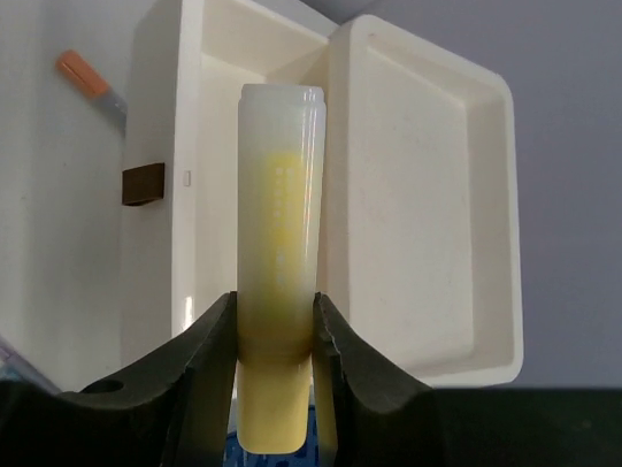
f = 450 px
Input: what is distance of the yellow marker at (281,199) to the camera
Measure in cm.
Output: 12.2 cm.
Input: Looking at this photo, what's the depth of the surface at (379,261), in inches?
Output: 12.3 in.
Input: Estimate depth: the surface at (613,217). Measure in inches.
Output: 17.8 in.
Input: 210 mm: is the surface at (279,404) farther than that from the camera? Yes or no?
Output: No.
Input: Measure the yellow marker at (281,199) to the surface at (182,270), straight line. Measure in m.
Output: 0.121 m.
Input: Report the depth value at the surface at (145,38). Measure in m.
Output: 0.272 m.
